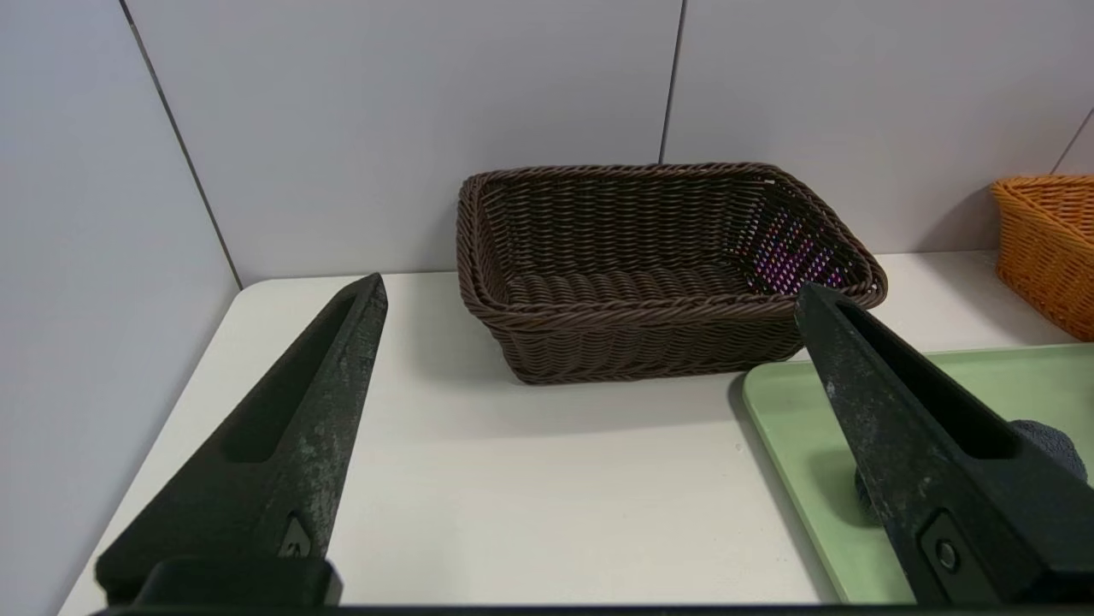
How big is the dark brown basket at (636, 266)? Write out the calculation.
True size ≈ 29.3 cm
Opposite edges: (459, 279), (875, 260)
Apparent size = √((875 - 459)² + (279 - 260)²) = 416 px
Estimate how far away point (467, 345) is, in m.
0.467
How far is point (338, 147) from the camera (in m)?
0.460
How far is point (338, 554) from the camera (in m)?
0.323
